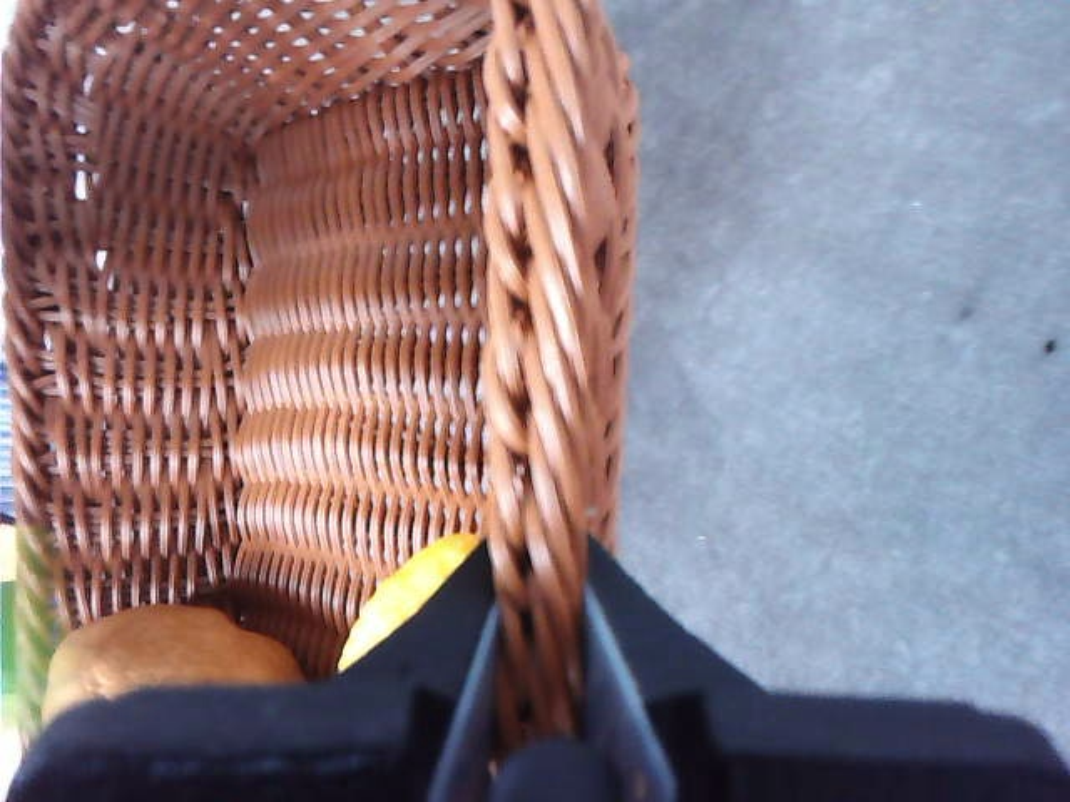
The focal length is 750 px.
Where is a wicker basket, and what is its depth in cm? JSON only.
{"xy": [318, 234], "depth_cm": 23.9}
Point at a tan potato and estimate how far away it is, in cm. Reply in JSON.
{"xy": [164, 644], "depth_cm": 21.7}
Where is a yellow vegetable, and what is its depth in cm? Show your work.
Pixel: (398, 597)
Edges: (342, 653), (462, 533)
Span in the image = √((462 − 342)² + (653 − 533)²) = 170 px
Physical span ≈ 3.9 cm
Distance from the camera = focal length × physical span ÷ span in the image = 750 × 3.9 ÷ 170 = 17.2 cm
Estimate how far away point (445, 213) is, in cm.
21.1
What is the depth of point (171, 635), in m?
0.22
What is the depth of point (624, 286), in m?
0.14
